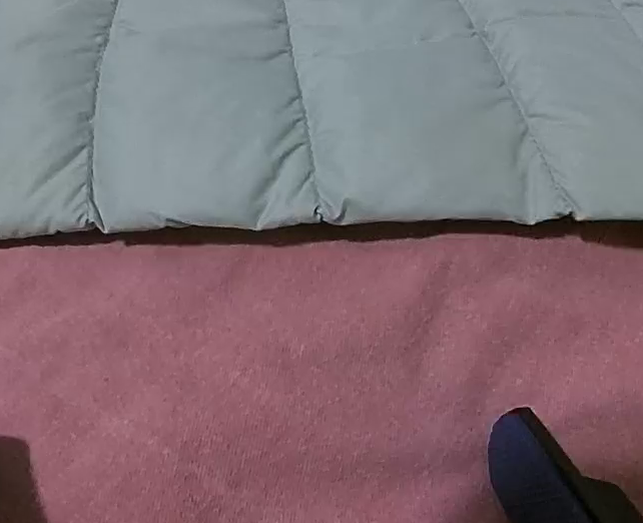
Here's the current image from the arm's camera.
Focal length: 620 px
The point at (465, 493) sits 9.9 cm from the camera.
The distance from the camera to the point at (115, 360) is 11.7 cm.
From the lens, the point at (35, 338) is about 12.0 cm away.
The point at (285, 458) appears at a camera distance of 10.4 cm.
In this image, the depth of the point at (467, 64) is roughly 14.9 cm.
